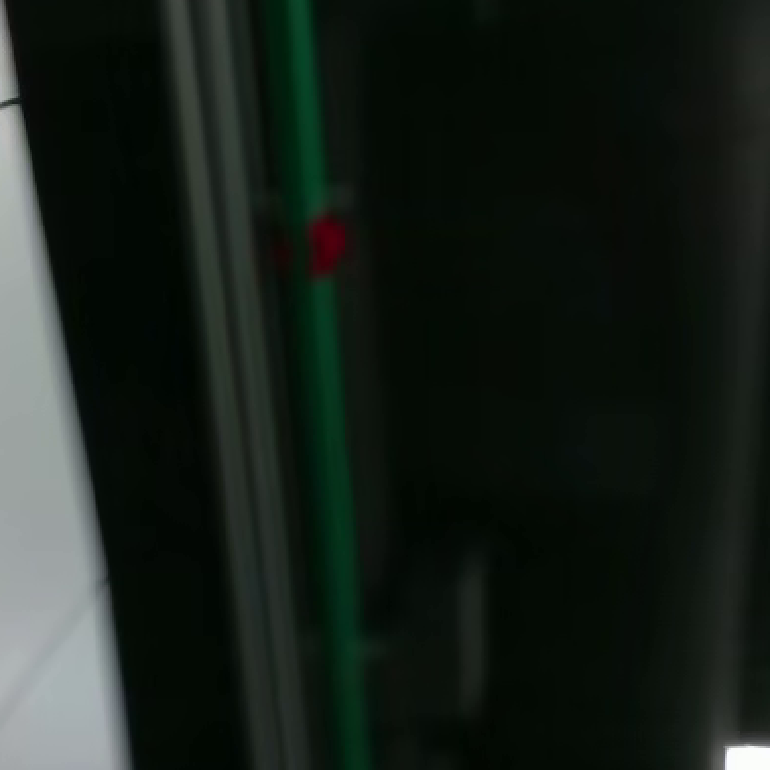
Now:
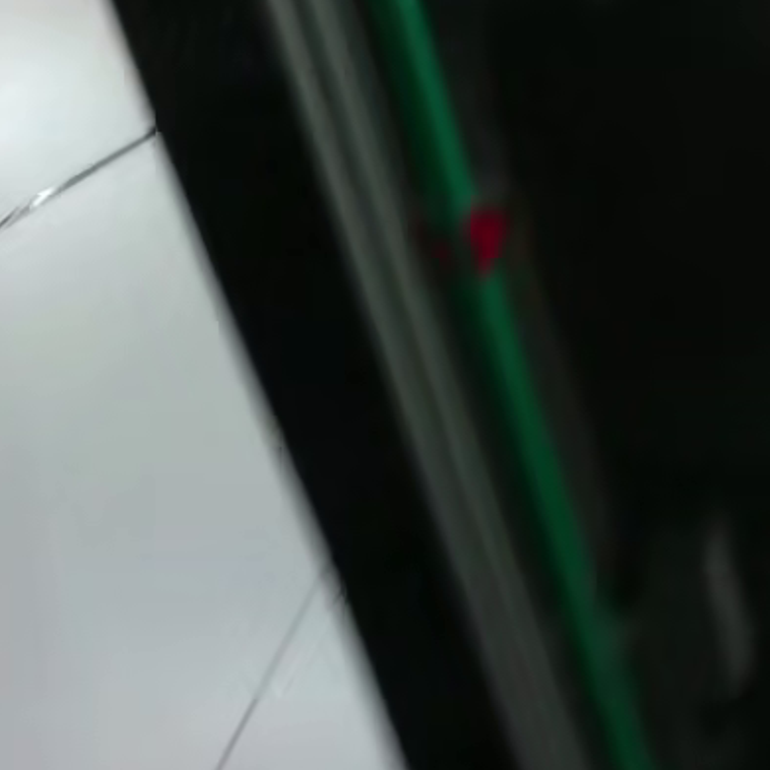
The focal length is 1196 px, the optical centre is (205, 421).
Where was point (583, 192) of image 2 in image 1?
[424, 222]
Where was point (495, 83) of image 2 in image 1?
[362, 99]
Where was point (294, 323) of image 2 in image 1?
[126, 293]
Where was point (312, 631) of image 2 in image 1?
[85, 628]
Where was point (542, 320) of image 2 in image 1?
[363, 335]
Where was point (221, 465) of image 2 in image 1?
[25, 454]
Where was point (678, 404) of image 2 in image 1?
[469, 439]
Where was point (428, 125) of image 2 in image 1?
[292, 127]
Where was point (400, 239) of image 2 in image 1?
[245, 233]
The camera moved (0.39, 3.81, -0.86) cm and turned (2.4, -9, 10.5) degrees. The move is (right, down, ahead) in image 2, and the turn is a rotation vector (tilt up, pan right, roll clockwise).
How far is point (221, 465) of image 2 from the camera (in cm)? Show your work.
Same point in image 1: (25, 454)
Lens distortion: small
Without the rotation = (25, 454) rotated by (-2.4, 9, -10.5) degrees = (226, 518)
Parallax in y = 518 − 465 = 53 px
Pixels from centre = 518 − 421 = 97 px
Depth = (focal length × move down − pixels from centre × move ahead) ÷ parallax = (1196 × 3.81 − 97 × (-0.86)) ÷ 53 = (4556.76 − (-83.42)) ÷ 53 = 4640.18 ÷ 53 = 87.6 cm
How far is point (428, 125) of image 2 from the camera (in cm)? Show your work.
Same point in image 1: (292, 127)
Lens distortion: small
Without the rotation = (292, 127) rotated by (-2.4, 9, -10.5) degrees = (430, 146)
Parallax in y = 146 − 125 = 21 px
Pixels from centre = 146 − 421 = -275 px
Depth = (focal length × move down − pixels from centre × move ahead) ÷ parallax = (1196 × 3.81 − (-275) × (-0.86)) ÷ 21 = (4556.76 − 236.5) ÷ 21 = 4320.26 ÷ 21 = 205.7 cm
